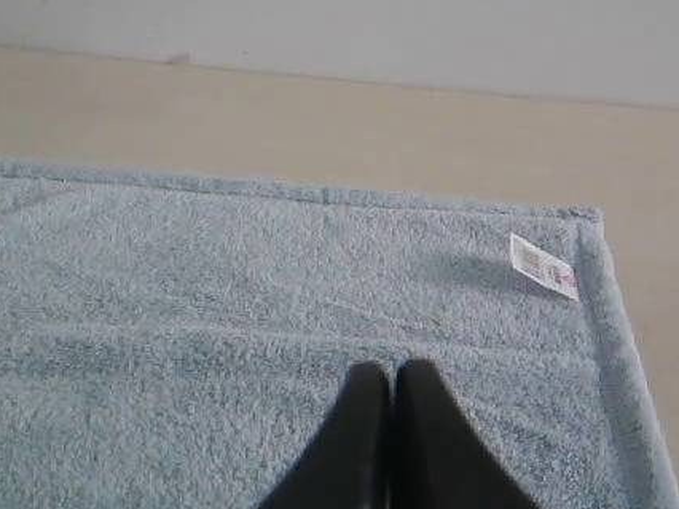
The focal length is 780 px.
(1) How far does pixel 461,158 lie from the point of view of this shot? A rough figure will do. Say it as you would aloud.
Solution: five hundred sixty-five millimetres
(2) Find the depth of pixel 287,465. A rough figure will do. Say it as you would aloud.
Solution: three hundred forty millimetres
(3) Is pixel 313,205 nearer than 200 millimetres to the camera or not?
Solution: no
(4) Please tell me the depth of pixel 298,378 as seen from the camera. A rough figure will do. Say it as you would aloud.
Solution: three hundred eighty millimetres
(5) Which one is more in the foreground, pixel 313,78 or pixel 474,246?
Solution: pixel 474,246
